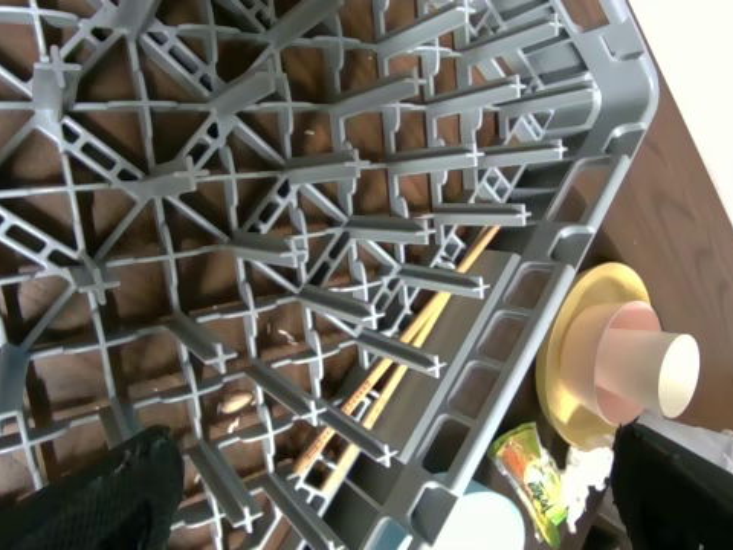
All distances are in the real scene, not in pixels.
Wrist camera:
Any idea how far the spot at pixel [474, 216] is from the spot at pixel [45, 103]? 23.9 cm
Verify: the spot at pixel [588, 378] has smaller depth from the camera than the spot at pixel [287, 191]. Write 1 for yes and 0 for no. 0
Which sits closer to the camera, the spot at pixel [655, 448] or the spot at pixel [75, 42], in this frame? the spot at pixel [655, 448]
